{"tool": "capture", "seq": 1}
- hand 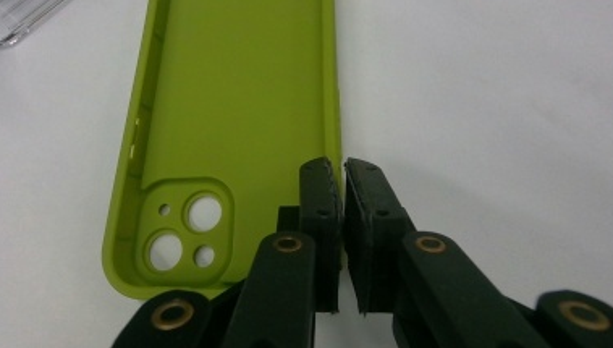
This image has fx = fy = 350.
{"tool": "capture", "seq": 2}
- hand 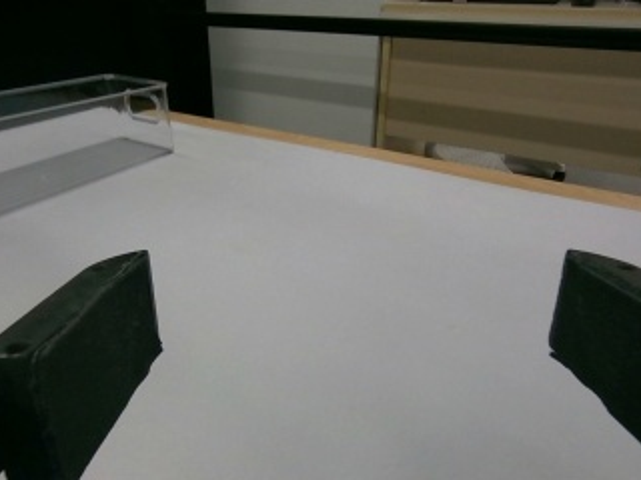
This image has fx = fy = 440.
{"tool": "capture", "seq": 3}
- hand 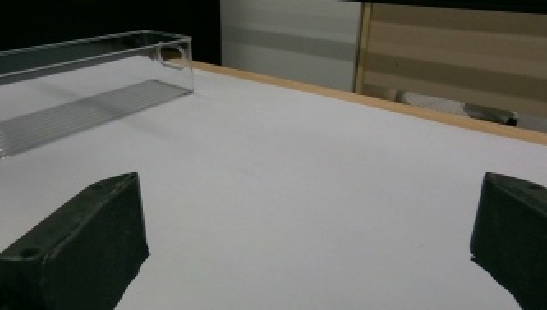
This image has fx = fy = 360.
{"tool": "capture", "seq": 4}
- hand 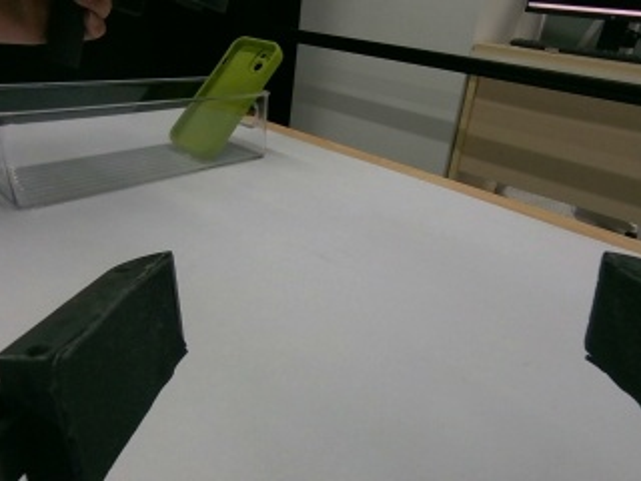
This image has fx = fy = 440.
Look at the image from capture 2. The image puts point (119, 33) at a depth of 1.277 metres.
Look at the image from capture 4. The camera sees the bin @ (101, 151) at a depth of 0.371 metres.
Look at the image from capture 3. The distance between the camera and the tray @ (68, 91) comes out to 0.361 metres.
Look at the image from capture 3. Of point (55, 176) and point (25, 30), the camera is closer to point (55, 176).
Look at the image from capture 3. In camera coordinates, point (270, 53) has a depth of 1.749 metres.
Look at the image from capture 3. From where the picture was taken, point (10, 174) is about 0.307 metres away.
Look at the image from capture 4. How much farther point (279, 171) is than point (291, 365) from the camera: 0.254 metres.
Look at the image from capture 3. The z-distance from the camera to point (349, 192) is 0.285 metres.
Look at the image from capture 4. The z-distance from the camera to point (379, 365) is 0.227 metres.
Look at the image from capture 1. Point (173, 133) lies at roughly 0.120 metres from the camera.
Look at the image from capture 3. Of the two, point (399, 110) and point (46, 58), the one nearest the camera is point (46, 58).
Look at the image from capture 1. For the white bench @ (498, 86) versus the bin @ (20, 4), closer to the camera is the white bench.
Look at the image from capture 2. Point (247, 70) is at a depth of 1.710 metres.
